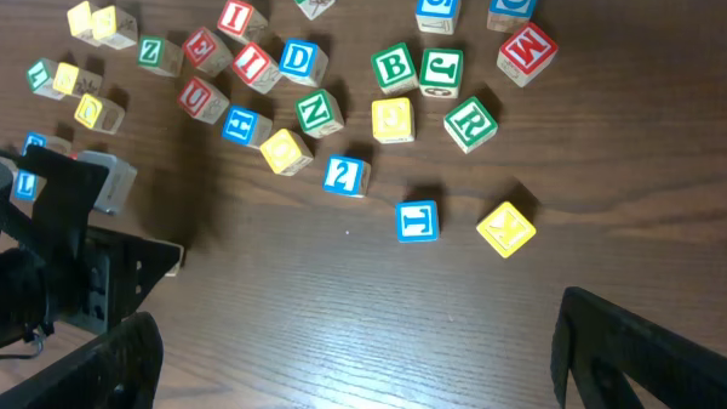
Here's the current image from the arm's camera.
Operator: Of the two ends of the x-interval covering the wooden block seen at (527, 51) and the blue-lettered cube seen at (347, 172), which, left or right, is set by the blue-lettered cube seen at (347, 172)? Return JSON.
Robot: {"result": "left"}
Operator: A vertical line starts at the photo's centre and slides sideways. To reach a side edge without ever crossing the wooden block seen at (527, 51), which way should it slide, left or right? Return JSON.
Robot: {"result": "left"}
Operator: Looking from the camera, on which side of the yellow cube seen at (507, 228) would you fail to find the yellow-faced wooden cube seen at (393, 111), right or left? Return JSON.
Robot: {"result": "right"}
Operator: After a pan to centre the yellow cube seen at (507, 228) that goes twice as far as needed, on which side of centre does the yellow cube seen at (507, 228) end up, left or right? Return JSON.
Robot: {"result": "left"}
